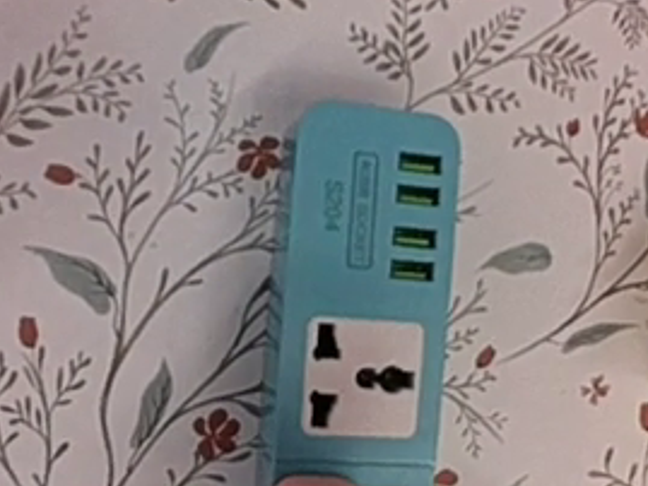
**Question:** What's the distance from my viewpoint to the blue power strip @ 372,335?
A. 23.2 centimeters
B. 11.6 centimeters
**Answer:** A

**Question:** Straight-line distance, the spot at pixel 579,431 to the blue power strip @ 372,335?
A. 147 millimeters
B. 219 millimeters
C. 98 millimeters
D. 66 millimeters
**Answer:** C

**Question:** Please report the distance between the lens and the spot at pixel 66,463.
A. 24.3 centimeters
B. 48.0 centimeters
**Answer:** A

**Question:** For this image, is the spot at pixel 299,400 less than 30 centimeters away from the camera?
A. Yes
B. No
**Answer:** A

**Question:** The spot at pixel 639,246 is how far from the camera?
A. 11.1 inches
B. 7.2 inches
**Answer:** A

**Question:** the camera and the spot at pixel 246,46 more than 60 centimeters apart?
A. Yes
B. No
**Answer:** B

